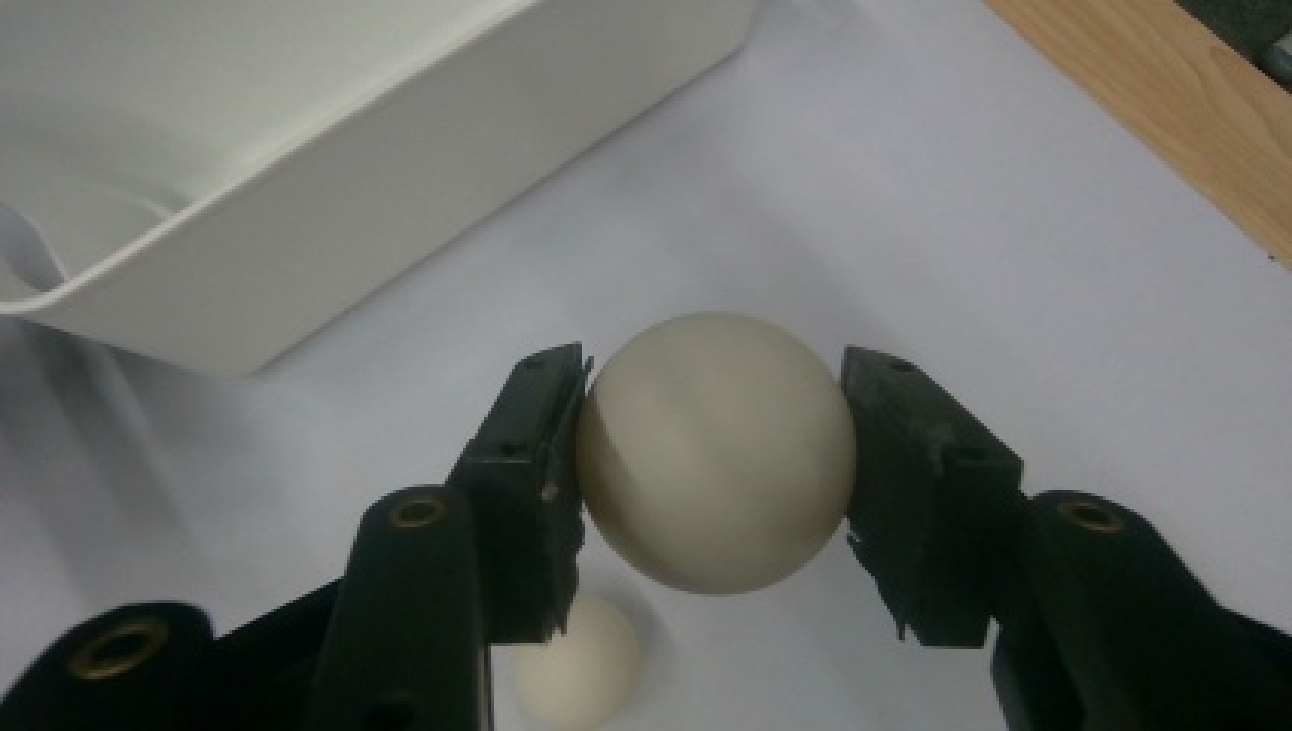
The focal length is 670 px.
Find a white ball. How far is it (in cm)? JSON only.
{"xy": [577, 671], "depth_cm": 18.9}
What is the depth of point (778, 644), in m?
0.228
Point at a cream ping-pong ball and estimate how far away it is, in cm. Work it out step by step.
Pixel: (714, 449)
Endpoints: (716, 315), (716, 592)
Size in pixels = 592 - 315 = 277 px
Actual size ≈ 3.9 cm
Distance = focal length × actual size / size in pixels = 670 × 3.9 / 277 = 9.4 cm
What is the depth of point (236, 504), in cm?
24.0
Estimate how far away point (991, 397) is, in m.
0.251
